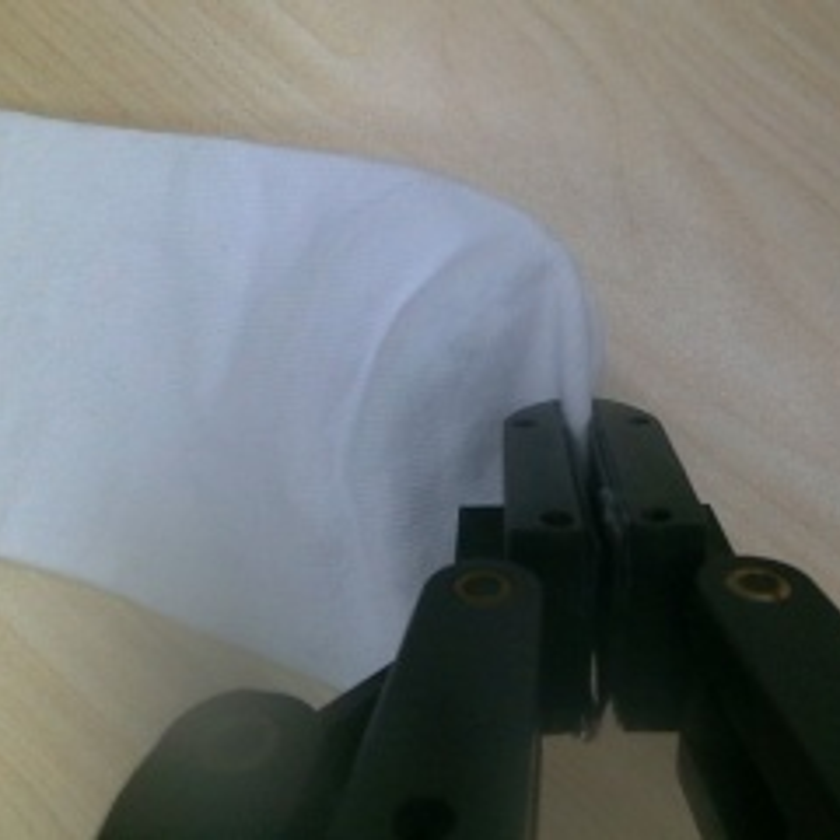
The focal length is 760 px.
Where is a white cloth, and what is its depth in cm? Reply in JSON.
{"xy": [159, 358], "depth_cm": 13.7}
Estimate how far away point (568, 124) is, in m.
0.138
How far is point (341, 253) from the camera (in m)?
0.125
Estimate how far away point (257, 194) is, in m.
0.138
